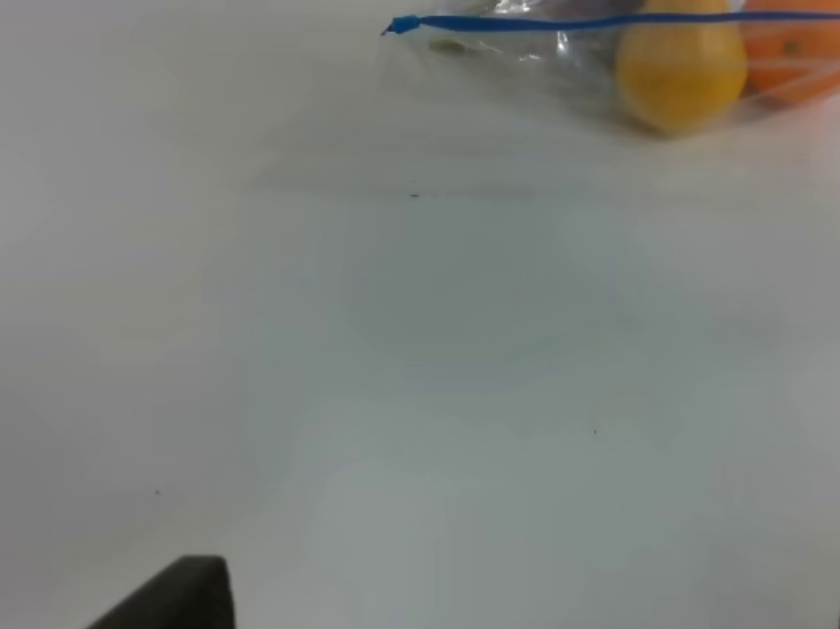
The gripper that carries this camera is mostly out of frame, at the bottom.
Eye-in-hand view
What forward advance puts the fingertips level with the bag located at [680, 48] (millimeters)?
Roughly 374 millimeters ahead of the tips.
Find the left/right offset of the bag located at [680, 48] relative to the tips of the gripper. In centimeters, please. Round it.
Estimate: 8 centimeters to the right.
